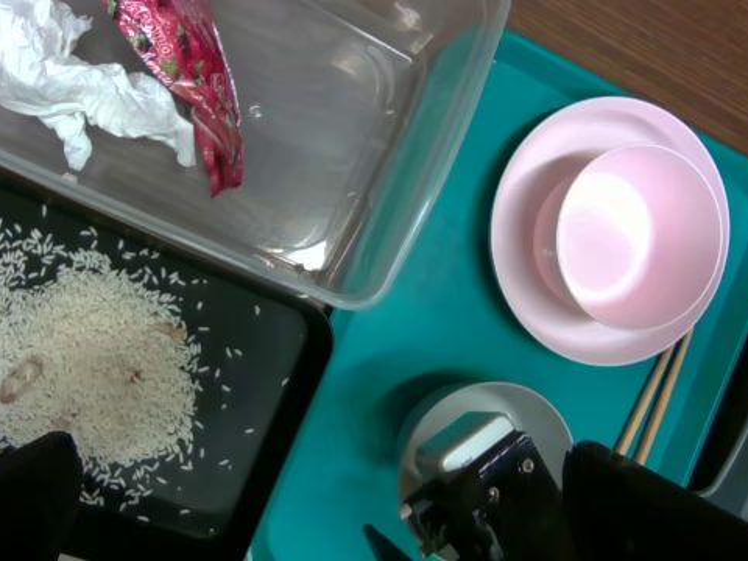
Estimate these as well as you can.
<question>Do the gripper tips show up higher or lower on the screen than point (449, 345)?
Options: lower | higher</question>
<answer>lower</answer>
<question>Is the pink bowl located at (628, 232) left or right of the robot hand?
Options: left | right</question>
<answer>right</answer>
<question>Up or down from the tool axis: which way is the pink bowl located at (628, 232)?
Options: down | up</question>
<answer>down</answer>
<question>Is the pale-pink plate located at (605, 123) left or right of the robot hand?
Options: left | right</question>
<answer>right</answer>
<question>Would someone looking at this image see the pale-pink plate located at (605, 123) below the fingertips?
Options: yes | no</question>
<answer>no</answer>
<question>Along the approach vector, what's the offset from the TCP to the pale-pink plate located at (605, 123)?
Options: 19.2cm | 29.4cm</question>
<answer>29.4cm</answer>
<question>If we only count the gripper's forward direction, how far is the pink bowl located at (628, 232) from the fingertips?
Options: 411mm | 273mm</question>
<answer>273mm</answer>
